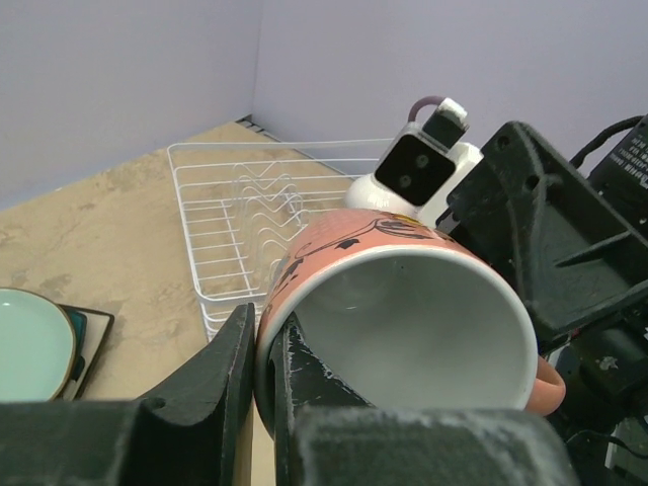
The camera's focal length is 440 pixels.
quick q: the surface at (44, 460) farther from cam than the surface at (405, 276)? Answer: No.
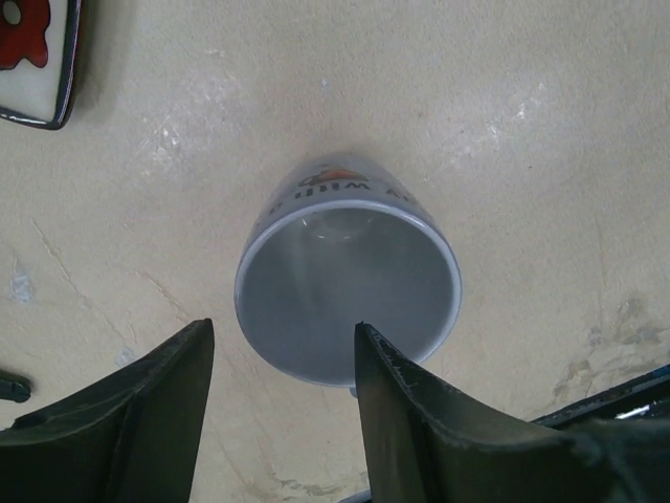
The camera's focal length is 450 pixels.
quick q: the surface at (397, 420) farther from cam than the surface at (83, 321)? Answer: No.
